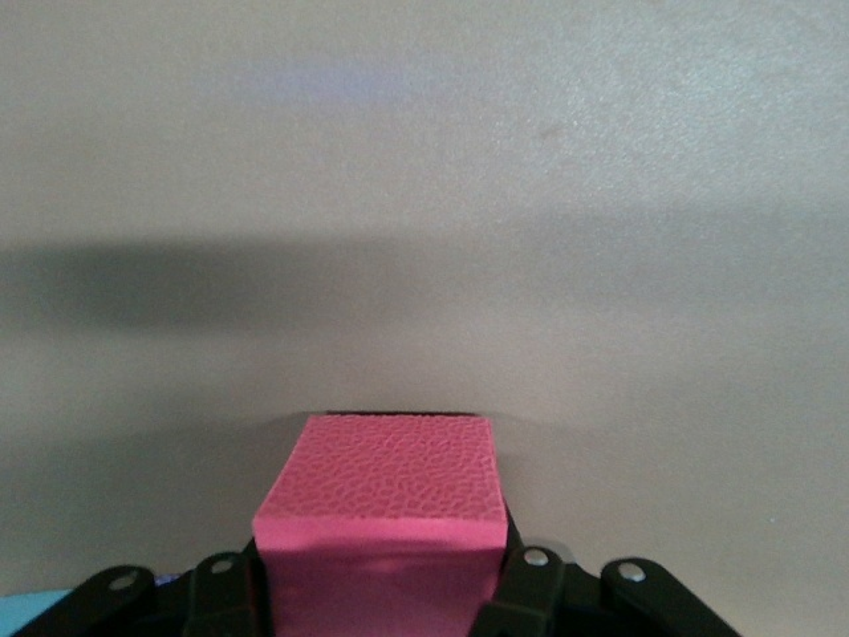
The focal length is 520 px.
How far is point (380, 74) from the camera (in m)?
0.151
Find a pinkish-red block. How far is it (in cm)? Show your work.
Position in the image: (381, 518)
Opposite edges: (254, 526), (506, 526)
Apparent span = 506 - 254 = 252 px
True span ≈ 5.5 cm
Distance = focal length × true span / apparent span = 520 × 5.5 / 252 = 11.3 cm
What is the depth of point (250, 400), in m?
0.177
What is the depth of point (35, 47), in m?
0.151
